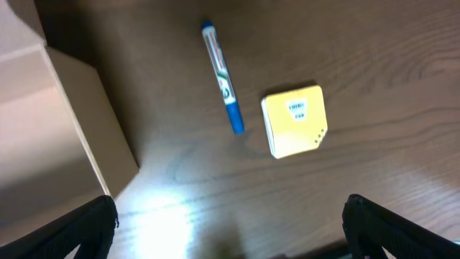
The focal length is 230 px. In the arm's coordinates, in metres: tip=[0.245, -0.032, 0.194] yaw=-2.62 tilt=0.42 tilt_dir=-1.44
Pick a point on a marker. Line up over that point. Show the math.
Marker: at (208, 29)
Going straight down, the gripper lands at: (201, 148)
Gap right in the picture: about 0.008 m
Gap up in the picture: about 0.142 m
Picture right, in the arm's axes = (cos(yaw), sin(yaw)) = (cos(-2.62), sin(-2.62)) = (-0.867, -0.498)
Picture up, in the arm's axes = (-sin(yaw), cos(yaw)) = (0.498, -0.867)
Move = gap right * picture right + gap up * picture up = 0.008 * (-0.867, -0.498) + 0.142 * (0.498, -0.867) = (0.064, -0.127) m
Goal = tip + move = (0.245, -0.032) + (0.064, -0.127) = (0.309, -0.159) m
Distance to move = sqrt(0.064^2 + (-0.127)^2) = 0.142 m
Lined up before the move (within 0.02 m)? 0.142 >= 0.02, so no
